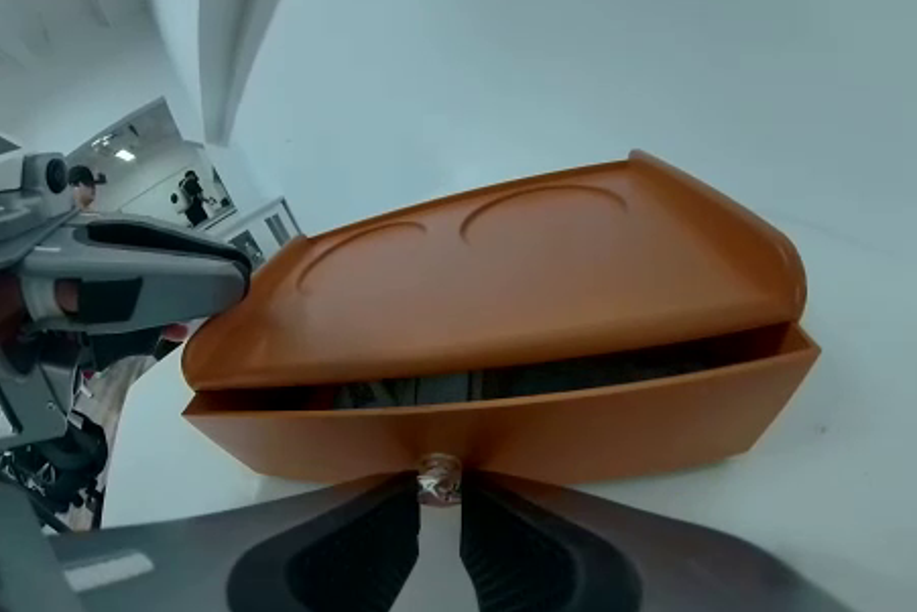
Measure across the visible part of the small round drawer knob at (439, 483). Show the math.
True size ≈ 1.8 cm
Edge pixels: (439, 454), (439, 505)
Apparent size = 505 - 454 = 51 px
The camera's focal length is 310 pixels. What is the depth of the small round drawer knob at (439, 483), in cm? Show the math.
Depth = focal length · true size / apparent size = 310 · 1.8 / 51 = 10.9 cm
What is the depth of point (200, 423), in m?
0.13
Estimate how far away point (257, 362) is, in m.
0.12
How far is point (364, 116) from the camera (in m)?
0.62
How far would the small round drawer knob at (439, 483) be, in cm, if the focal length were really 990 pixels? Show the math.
Depth = focal length · true size / apparent size = 990 · 1.8 / 51 = 34.9 cm
